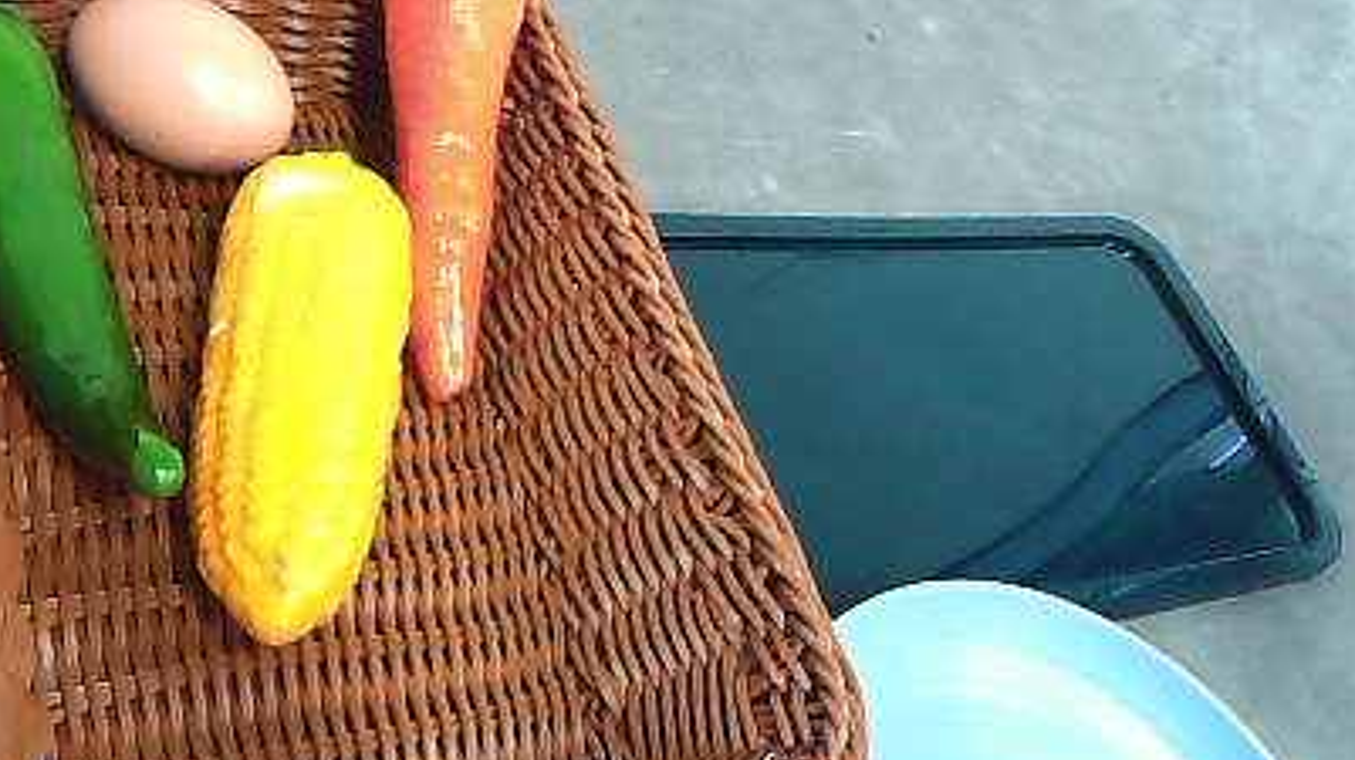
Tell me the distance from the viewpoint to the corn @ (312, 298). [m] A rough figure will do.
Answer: ~0.36 metres
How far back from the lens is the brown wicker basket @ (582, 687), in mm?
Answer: ~386 millimetres
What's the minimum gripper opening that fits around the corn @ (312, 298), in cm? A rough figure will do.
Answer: ~4 centimetres
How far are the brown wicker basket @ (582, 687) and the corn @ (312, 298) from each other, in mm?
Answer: ~117 millimetres
